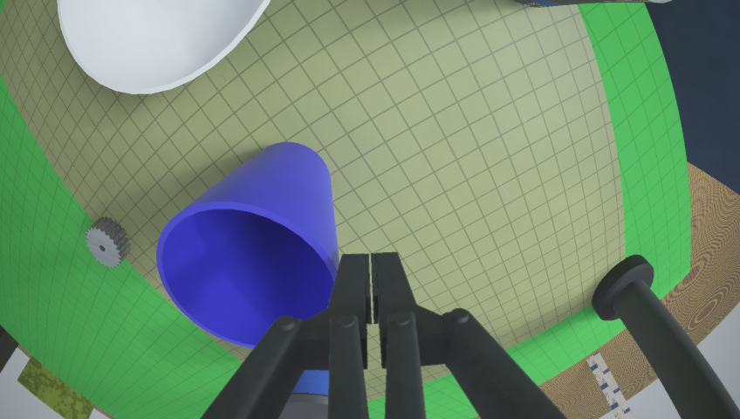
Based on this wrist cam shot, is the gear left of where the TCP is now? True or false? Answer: True
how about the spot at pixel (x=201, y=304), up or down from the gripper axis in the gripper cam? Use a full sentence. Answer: In the camera picture, the vertical way to aim at the spot at pixel (x=201, y=304) is down.
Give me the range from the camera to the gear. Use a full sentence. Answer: The z-distance from the camera to the gear is 22.0 centimetres.
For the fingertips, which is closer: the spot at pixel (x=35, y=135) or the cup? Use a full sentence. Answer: Of the spot at pixel (x=35, y=135) and the cup, the one the claw is nearest to is the cup.
